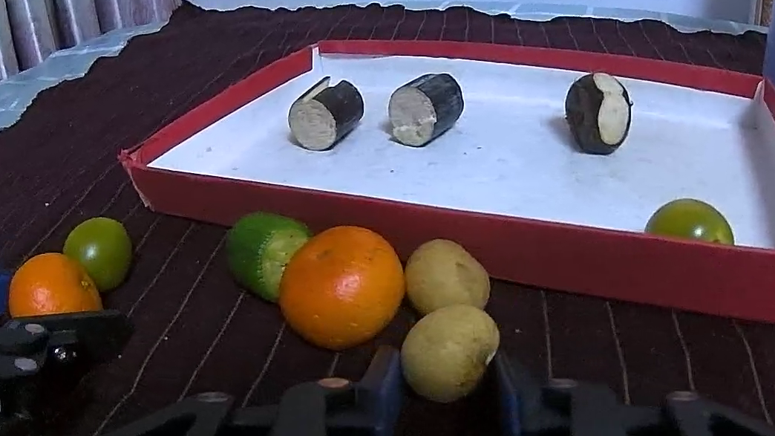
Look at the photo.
> Looking at this photo, is the red-rimmed white tray located at <592, 200> or the orange located at <344, 280> farther from where the picture was taken?
Farther: the red-rimmed white tray
> How wide does the orange located at <344, 280> measure in cm?
Probably around 4.3 centimetres.
> Guess how far the green round fruit located at <101, 243> is from the lens. Measure in cm.
Approximately 20.2 centimetres.
